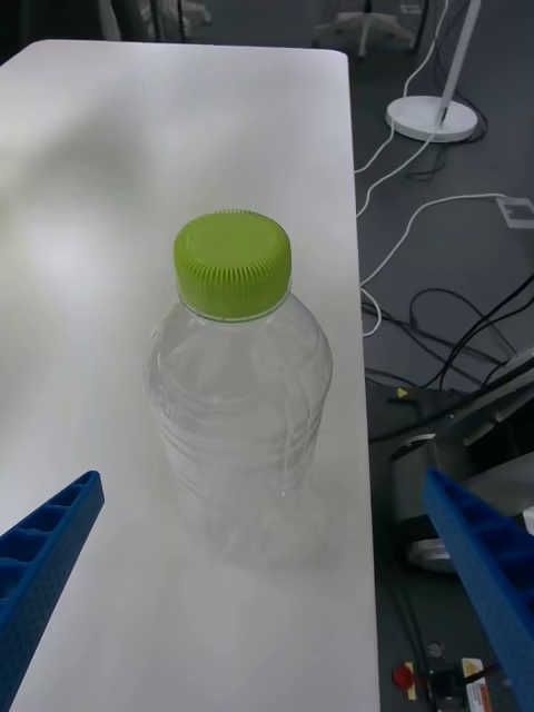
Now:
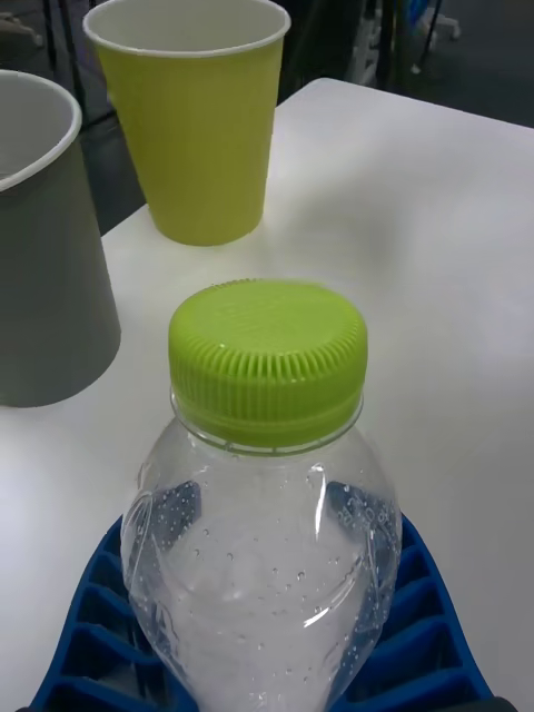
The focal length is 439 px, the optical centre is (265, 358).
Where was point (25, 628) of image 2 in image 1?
out of view
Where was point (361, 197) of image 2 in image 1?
[100, 133]
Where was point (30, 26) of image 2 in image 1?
out of view
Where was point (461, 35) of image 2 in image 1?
[212, 19]
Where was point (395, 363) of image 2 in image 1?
[160, 267]
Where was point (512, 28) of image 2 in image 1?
[255, 7]
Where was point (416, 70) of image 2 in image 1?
hidden
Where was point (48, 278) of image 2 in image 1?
out of view
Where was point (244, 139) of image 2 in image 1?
out of view
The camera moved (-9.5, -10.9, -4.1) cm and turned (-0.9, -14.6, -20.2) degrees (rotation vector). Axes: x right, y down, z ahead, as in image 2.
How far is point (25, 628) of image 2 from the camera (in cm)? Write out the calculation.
Match in image 1: out of view, so can't triangulate
Depth: about 31.2 cm
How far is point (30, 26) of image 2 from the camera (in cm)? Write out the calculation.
Match in image 1: out of view, so can't triangulate
Depth: about 322.0 cm
